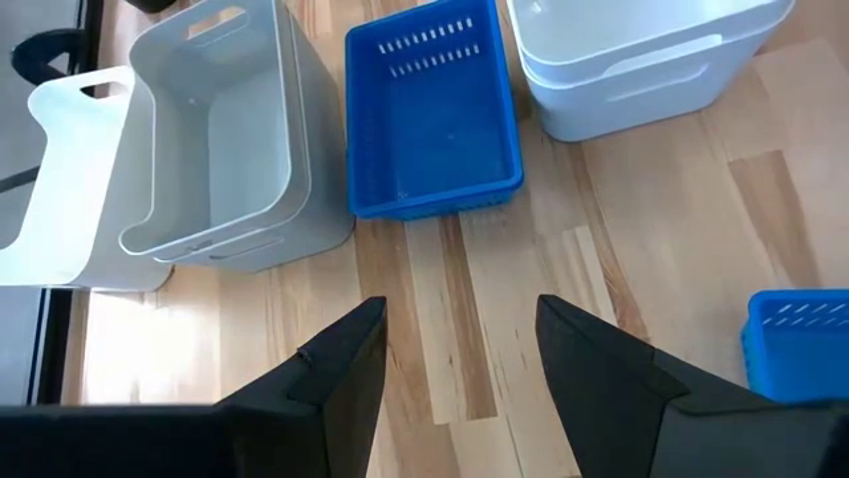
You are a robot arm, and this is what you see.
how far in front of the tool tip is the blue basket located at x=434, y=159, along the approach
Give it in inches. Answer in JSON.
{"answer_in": 9.8}
